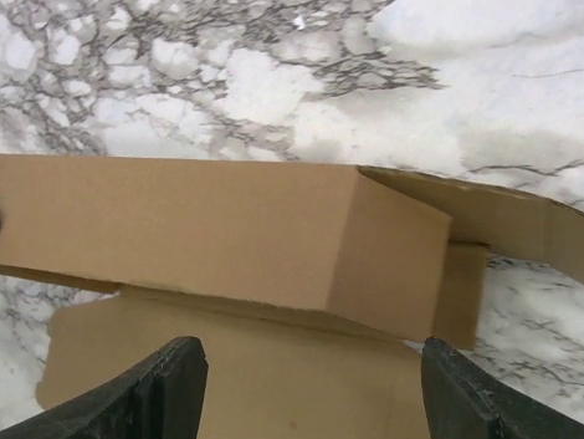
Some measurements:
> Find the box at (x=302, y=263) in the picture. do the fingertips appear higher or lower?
Lower.
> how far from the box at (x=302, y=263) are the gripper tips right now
Roughly 0.031 metres.
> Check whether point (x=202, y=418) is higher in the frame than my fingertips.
No.
